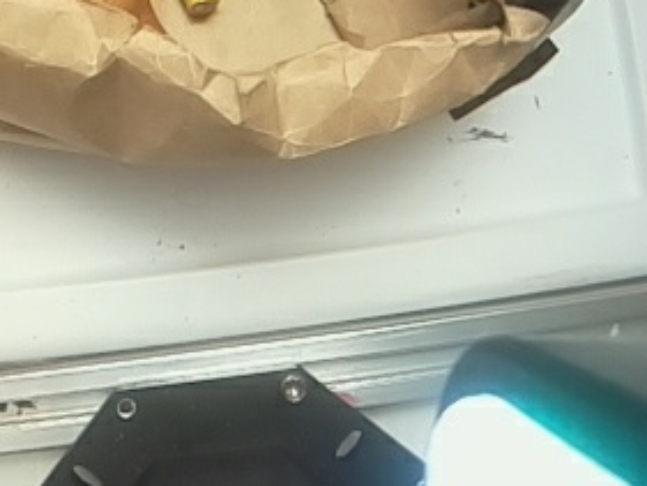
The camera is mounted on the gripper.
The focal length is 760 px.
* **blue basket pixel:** Not in the image.
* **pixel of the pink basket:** Not in view.
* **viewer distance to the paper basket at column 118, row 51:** 0.167m.
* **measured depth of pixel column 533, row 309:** 0.317m.
